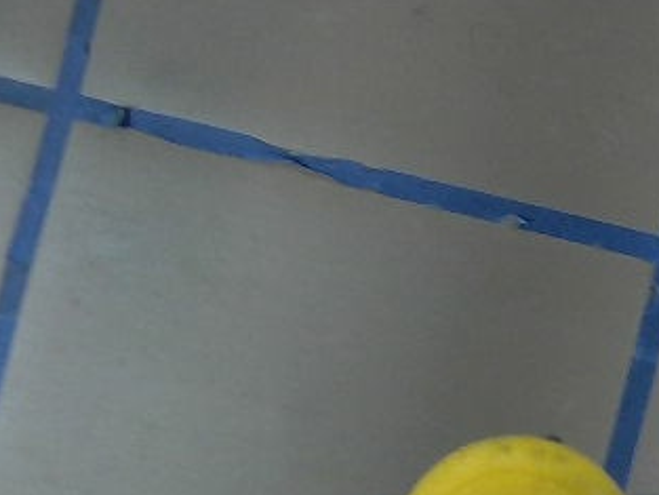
Quick one: depth of the spot at pixel x=542, y=226? A rough figure will do. Answer: Depth: 14 inches.
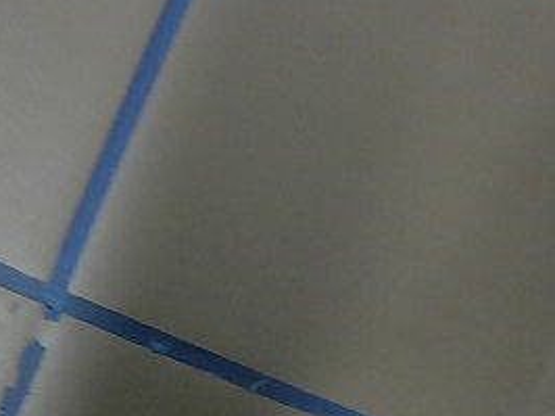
Quick one: depth of the spot at pixel x=174, y=1? A rough figure will do. Answer: Depth: 18 inches.
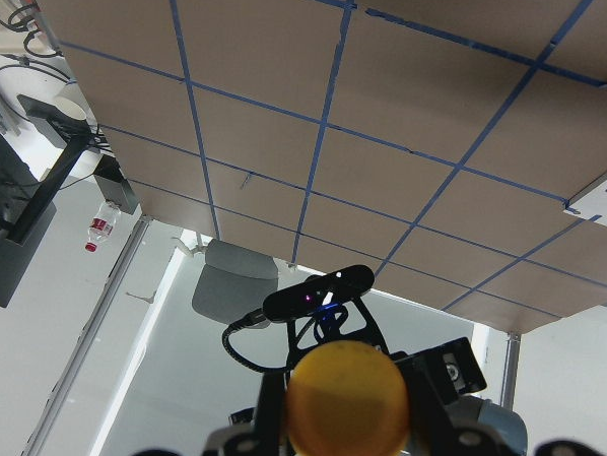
Quick one: depth of the spot at pixel x=540, y=74? A rough figure will do. Answer: Depth: 23 inches.
